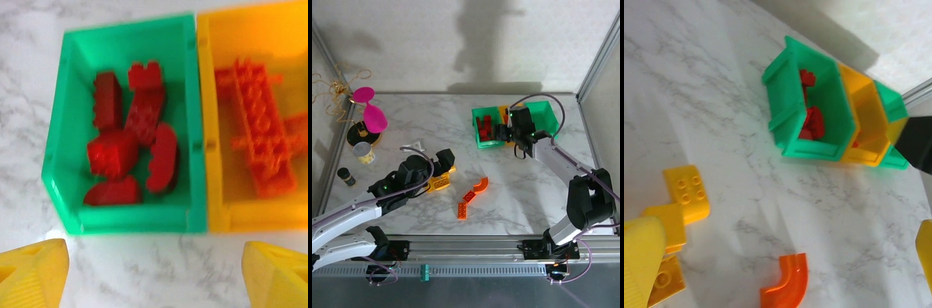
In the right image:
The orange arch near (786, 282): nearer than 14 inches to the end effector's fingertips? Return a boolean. true
